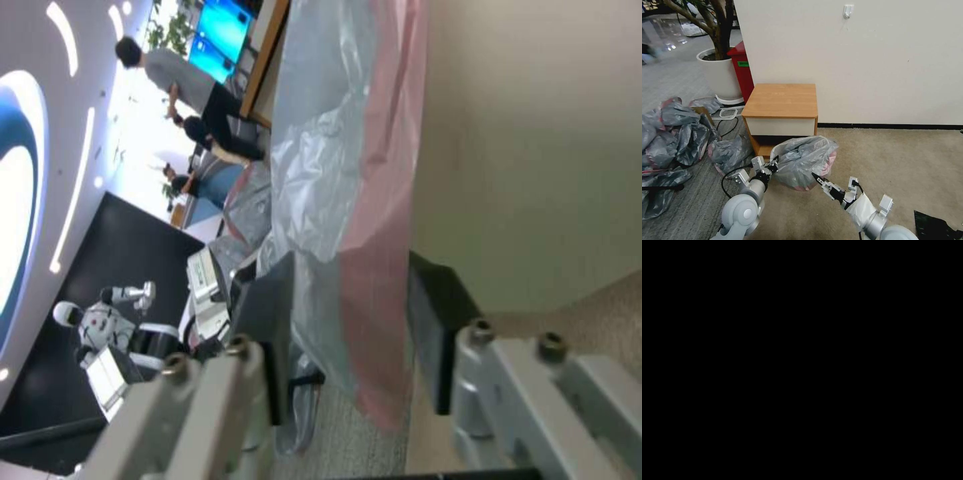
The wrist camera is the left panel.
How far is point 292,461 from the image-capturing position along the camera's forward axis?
961 mm

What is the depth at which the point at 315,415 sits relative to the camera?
92.0 cm

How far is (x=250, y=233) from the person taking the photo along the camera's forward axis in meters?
1.089

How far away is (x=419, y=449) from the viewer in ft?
1.827

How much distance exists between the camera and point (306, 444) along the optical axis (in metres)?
0.907
